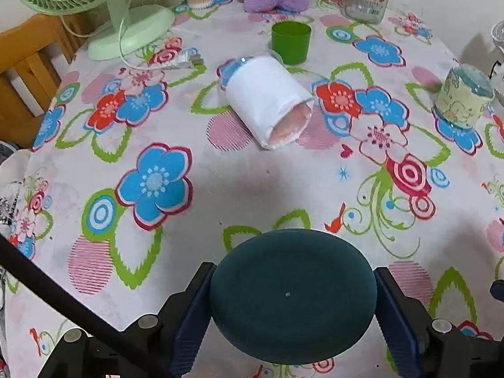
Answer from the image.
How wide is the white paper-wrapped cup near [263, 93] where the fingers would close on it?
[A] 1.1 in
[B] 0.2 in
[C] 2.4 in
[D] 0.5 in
C

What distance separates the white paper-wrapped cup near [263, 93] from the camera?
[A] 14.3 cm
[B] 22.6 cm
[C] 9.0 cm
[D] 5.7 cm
B

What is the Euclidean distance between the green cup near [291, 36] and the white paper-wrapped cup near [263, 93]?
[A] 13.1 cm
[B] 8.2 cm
A

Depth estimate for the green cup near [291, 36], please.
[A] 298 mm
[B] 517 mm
A

